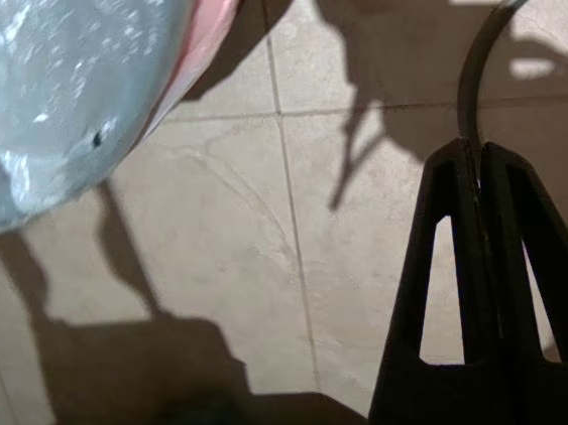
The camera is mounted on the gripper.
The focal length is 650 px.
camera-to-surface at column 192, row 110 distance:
56 cm
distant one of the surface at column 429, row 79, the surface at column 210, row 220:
The surface at column 210, row 220
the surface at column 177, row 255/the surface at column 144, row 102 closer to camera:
The surface at column 144, row 102
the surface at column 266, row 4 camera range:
52 cm
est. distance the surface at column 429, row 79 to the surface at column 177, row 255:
28 cm
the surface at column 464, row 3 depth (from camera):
48 cm
